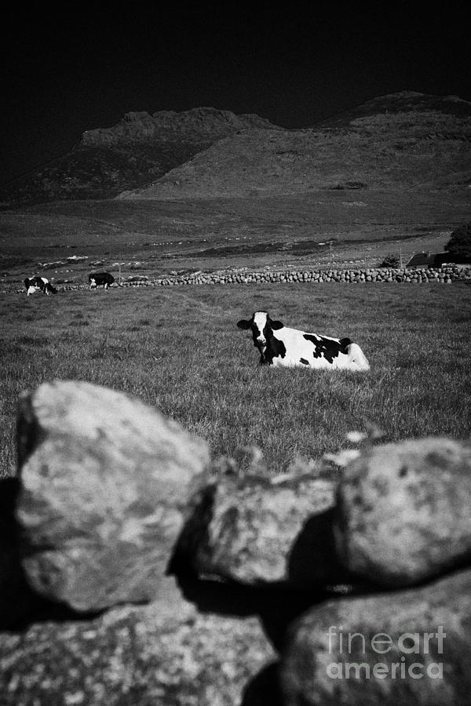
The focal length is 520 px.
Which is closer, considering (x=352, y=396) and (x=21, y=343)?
(x=352, y=396)

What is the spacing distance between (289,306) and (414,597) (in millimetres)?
23853

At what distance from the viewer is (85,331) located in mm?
18641

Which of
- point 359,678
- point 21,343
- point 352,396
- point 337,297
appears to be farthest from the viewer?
point 337,297

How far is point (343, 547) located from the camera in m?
2.40

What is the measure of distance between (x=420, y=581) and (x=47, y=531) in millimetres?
1775

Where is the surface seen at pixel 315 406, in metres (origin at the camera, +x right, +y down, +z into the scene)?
(1.29, 0.87, 8.49)

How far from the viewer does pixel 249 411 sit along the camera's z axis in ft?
26.3

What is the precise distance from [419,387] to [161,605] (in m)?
7.83

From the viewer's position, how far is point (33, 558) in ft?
8.78

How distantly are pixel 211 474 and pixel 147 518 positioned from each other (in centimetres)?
263

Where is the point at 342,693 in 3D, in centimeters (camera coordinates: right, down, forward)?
(44, 140, 215)

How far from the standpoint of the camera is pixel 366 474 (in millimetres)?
2428

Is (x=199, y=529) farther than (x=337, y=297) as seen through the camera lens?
No

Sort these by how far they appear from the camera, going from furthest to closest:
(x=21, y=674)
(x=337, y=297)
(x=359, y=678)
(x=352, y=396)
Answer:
(x=337, y=297), (x=352, y=396), (x=21, y=674), (x=359, y=678)

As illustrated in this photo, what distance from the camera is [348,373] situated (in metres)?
11.3

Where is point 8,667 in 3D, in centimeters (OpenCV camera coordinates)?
(-115, 160, 266)

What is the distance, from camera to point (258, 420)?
7.59 meters

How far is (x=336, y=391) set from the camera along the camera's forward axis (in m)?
9.35

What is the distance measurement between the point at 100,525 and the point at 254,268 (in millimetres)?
55682

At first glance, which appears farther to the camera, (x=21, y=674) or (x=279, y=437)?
(x=279, y=437)

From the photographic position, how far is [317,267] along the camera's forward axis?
5300 centimetres

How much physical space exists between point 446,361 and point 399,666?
428 inches
